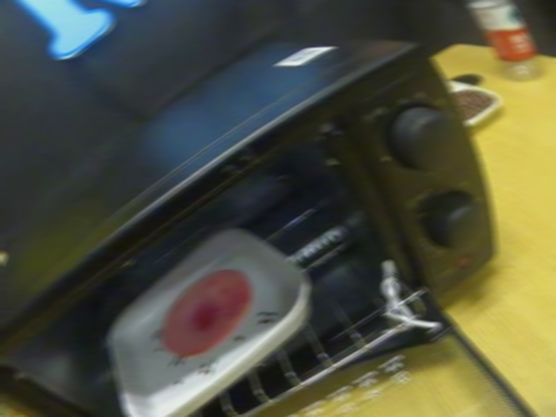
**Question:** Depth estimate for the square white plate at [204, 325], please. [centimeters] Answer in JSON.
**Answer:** {"answer_cm": 26.4}

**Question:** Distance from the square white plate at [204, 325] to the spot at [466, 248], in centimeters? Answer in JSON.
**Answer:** {"answer_cm": 17.6}

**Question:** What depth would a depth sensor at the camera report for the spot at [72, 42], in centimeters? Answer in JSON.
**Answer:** {"answer_cm": 58.3}

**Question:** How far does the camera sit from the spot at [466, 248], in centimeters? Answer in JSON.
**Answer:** {"answer_cm": 23.4}

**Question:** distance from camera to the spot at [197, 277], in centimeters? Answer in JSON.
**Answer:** {"answer_cm": 31.5}

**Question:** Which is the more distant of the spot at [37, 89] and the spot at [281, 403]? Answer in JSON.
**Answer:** {"answer": "spot at [37, 89]"}

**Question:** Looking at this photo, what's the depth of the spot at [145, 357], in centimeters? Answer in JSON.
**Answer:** {"answer_cm": 26.3}

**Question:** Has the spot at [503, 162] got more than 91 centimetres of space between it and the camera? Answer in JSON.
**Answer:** {"answer": false}

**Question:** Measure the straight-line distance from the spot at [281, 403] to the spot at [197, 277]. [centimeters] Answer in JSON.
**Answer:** {"answer_cm": 12.7}

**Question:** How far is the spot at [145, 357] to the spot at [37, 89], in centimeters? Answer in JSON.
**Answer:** {"answer_cm": 56.5}

